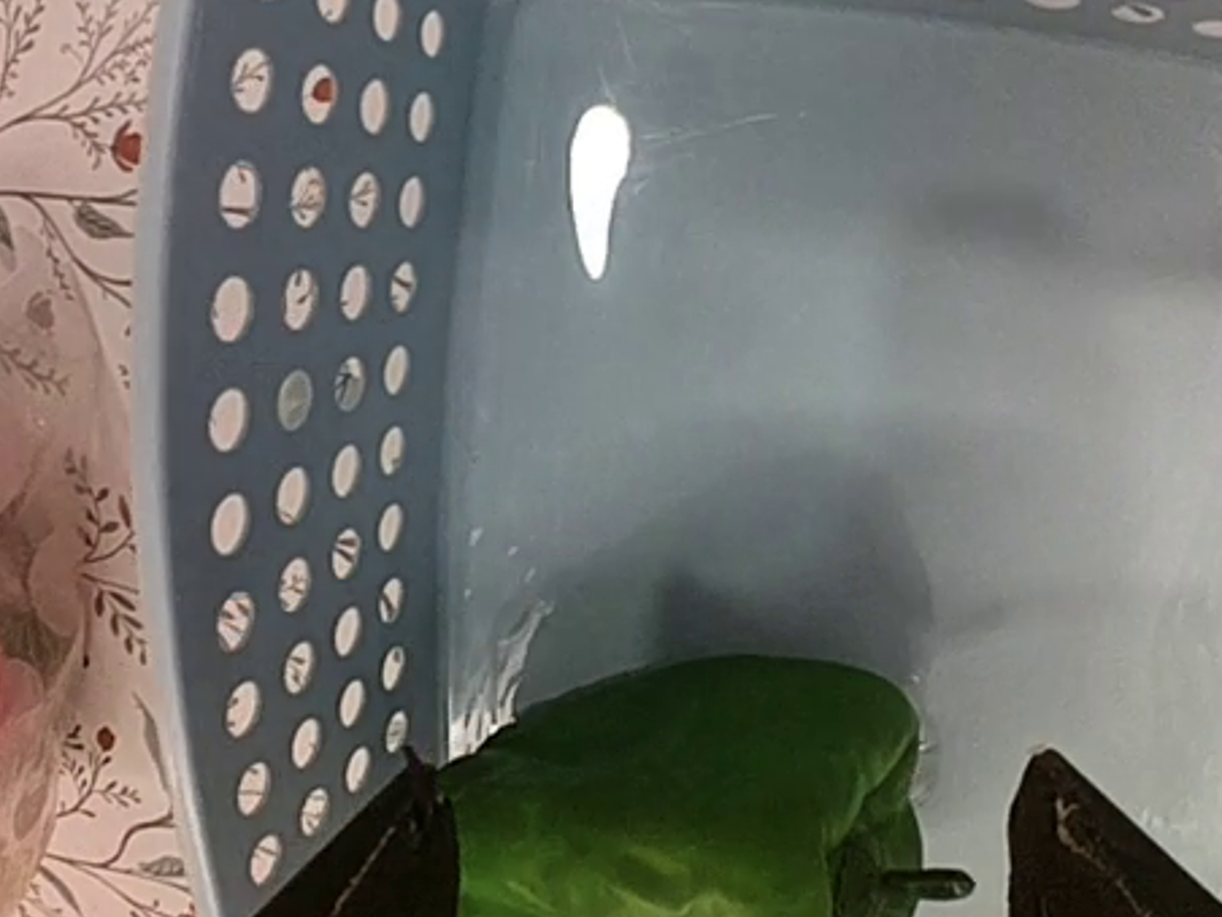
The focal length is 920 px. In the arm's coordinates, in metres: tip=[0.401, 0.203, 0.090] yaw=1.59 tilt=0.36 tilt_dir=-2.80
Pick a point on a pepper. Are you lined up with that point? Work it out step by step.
Pepper: pixel (698, 826)
Where the gripper would land: (777, 564)
Error right in the image ≈ -0.007 m
Error up in the image ≈ -0.021 m
Image right, in the arm's axes = (cos(yaw), sin(yaw)) = (cos(1.59), sin(1.59)) = (-0.019, 1.000)
Image up, in the arm's axes = (-sin(yaw), cos(yaw)) = (-1.000, -0.019)
Move = error right · image right + error up · image up = -0.007 · (-0.019, 1.000) + (-0.021) · (-1.000, -0.019) = (0.021, -0.007) m
Target = tip + move = (0.401, 0.203) + (0.021, -0.007) = (0.422, 0.196) m
Distance to move = √(0.021² + (-0.007)²) = 0.022 m
Lined up (within 0.02 m)? 0.022 ≥ 0.02, so no
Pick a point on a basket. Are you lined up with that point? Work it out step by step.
Basket: pixel (1034, 315)
Where the gripper would land: (777, 564)
Error right in the image ≈ 0.049 m
Error up in the image ≈ 0.047 m
Image right, in the arm's axes = (cos(yaw), sin(yaw)) = (cos(1.59), sin(1.59)) = (-0.019, 1.000)
Image up, in the arm's axes = (-sin(yaw), cos(yaw)) = (-1.000, -0.019)
Move = error right · image right + error up · image up = 0.049 · (-0.019, 1.000) + 0.047 · (-1.000, -0.019) = (-0.048, 0.048) m
Target = tip + move = (0.401, 0.203) + (-0.048, 0.048) = (0.353, 0.251) m
Distance to move = √((-0.048)² + 0.048²) = 0.068 m
Lined up (within 0.02 m)? 0.068 ≥ 0.02, so no
